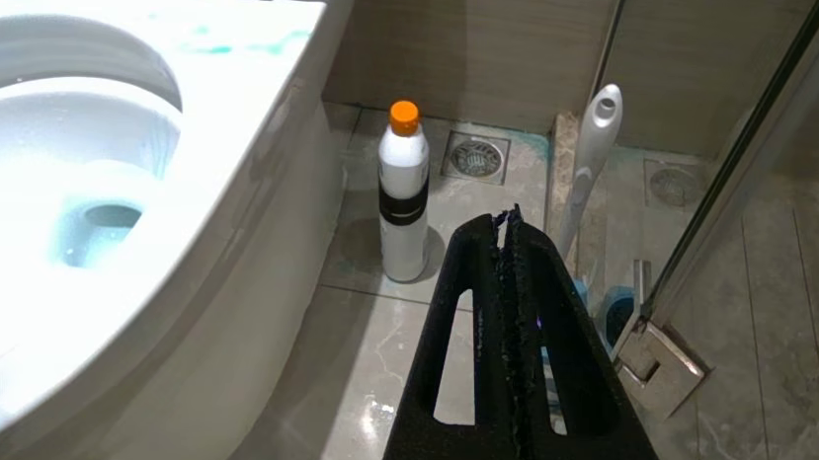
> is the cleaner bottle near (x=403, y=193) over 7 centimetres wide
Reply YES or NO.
NO
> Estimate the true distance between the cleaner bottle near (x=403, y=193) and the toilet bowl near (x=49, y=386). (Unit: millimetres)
449 millimetres
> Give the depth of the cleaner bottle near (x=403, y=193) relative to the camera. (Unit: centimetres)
74.3 centimetres
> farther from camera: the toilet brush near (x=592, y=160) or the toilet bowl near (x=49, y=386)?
the toilet brush
